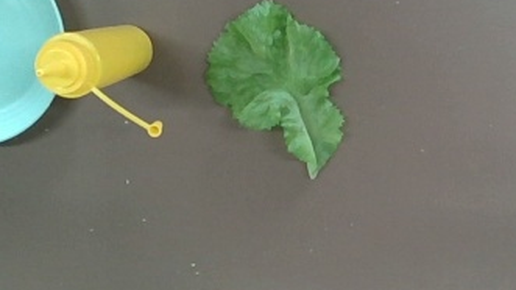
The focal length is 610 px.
The green lettuce leaf measures 0.143 m across.
In this photo, of the green lettuce leaf and the yellow squeeze bottle, the one closer to the camera is the yellow squeeze bottle.
Measured in 3D, the distance from the yellow squeeze bottle at column 78, row 63 to the green lettuce leaf at column 272, row 63 is 0.188 m.
